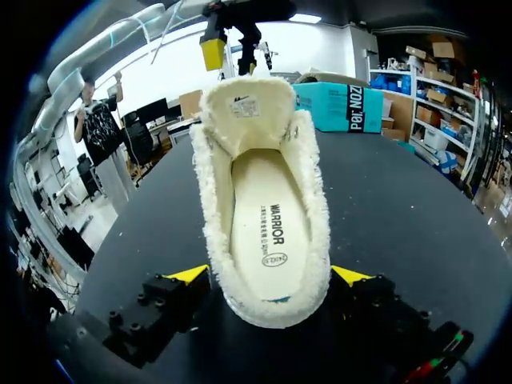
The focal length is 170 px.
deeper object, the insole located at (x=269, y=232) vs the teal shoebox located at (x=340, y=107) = teal shoebox
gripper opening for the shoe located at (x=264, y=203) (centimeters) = 8
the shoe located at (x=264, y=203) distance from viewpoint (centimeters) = 13
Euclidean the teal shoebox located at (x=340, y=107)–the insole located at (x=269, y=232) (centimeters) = 43
